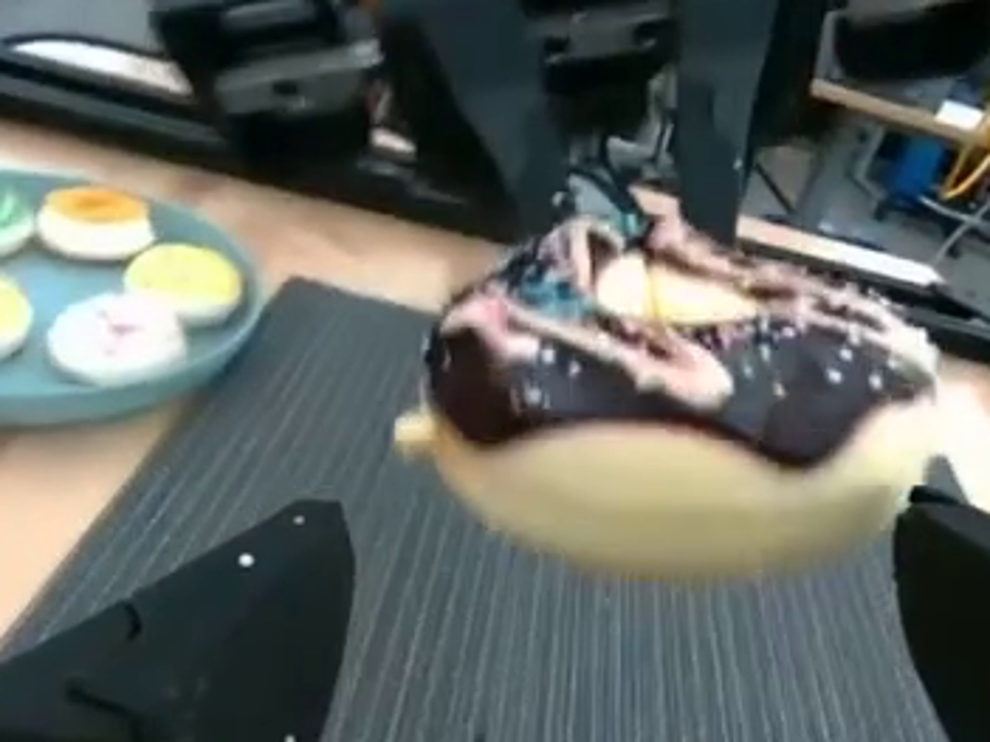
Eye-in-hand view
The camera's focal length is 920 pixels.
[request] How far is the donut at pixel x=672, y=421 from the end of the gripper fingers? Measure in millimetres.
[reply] 14 mm
